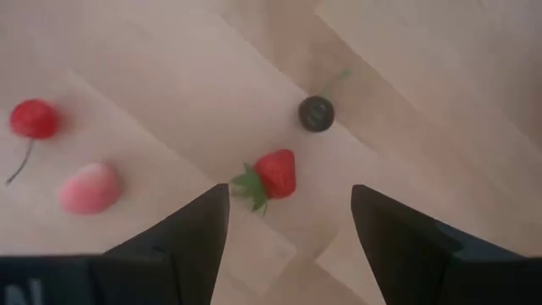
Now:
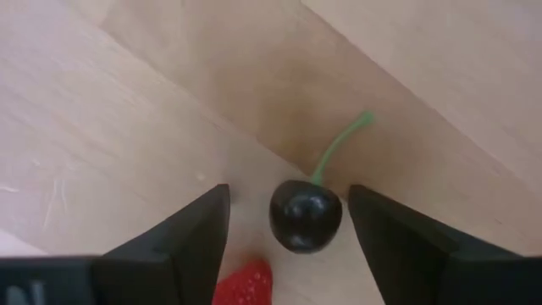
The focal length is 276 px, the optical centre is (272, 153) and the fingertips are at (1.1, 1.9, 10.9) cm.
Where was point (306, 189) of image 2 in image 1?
[317, 101]
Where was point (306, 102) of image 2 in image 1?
[318, 63]
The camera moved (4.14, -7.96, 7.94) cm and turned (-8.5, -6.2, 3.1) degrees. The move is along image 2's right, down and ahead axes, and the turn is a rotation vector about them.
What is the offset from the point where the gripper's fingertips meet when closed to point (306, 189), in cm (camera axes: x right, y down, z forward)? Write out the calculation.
Match in image 1: (317, 101)
Lens distortion: small
With the camera's turn undone = (317, 101) rotated by (8.5, 6.2, -3.1) degrees = (347, 52)
Parallax in y = 52 − 189 = -137 px
Pixels from centre = 52 − 153 = -101 px
Depth = (focal length × move down − pixels from centre × move ahead) ÷ parallax = (276 × (-7.96) − (-101) × 7.94) ÷ (-137) = (-2196.96 − (-801.94)) ÷ (-137) = -1395.02 ÷ (-137) = 10.2 cm
Right of the camera = (x − centre x) × depth ÷ focal length = (306 − 272) × 10.2 ÷ 276 = 1.3 cm
Down from the camera = (y − centre y) × depth ÷ focal length = (189 − 153) × 10.2 ÷ 276 = 1.3 cm
From the fingertips = (right, down, depth) − fingertips = (1.3, 1.3, 10.2) − (1.1, 1.9, 10.9) = (0.2, -0.6, -0.7) cm
Between the fingers? yes
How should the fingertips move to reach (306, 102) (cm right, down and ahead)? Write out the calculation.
Match in image 1: (318, 63)
Lens distortion: small
With the camera's turn undone = (318, 63) rotated by (8.5, 6.2, -3.1) degrees = (347, 9)
Parallax in y = 9 − 102 = -93 px
Pixels from centre = 9 − 153 = -144 px
Depth = (focal length × move down − pixels from centre × move ahead) ÷ parallax = (276 × (-7.96) − (-144) × 7.94) ÷ (-93) = (-2196.96 − (-1143.36)) ÷ (-93) = -1053.6 ÷ (-93) = 11.3 cm
Right of the camera = (x − centre x) × depth ÷ focal length = (306 − 272) × 11.3 ÷ 276 = 1.4 cm
Down from the camera = (y − centre y) × depth ÷ focal length = (102 − 153) × 11.3 ÷ 276 = -2.1 cm
From the fingertips = (right, down, depth) − fingertips = (1.4, -2.1, 11.3) − (1.1, 1.9, 10.9) = (0.3, -4.0, 0.4) cm
Between the fingers? no
